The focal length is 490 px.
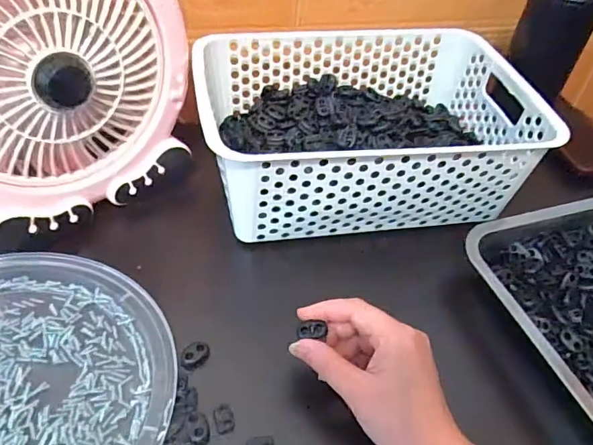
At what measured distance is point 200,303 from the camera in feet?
1.704

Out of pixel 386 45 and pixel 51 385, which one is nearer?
pixel 51 385

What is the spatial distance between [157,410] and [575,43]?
0.555 metres

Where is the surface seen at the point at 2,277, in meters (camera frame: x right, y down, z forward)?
(-0.235, 0.044, 0.388)

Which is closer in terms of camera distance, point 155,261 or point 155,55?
point 155,55

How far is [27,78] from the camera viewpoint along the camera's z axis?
363 mm

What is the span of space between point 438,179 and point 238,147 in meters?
0.196

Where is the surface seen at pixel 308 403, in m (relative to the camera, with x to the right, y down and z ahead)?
(0.010, 0.139, 0.373)

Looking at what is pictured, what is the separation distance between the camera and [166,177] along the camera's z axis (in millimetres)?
498

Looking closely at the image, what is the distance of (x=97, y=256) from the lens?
0.483 meters

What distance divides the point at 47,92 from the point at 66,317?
17.5 centimetres

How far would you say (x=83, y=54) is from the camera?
383 mm

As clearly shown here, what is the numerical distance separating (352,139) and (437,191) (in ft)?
0.332

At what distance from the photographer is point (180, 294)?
515 mm

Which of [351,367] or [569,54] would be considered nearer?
[351,367]

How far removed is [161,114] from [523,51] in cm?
41.0

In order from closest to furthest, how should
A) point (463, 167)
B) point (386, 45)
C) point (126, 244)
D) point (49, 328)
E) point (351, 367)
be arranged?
point (351, 367) → point (49, 328) → point (463, 167) → point (126, 244) → point (386, 45)

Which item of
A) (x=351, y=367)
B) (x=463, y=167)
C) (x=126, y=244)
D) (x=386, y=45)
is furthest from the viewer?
(x=386, y=45)

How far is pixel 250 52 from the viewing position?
1.753 feet

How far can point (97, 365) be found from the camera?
349 mm

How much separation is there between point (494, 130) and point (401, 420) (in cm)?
36.5

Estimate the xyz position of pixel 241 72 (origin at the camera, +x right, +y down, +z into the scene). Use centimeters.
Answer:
(-6.1, -16.9, 54.3)

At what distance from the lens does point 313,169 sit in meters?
0.389
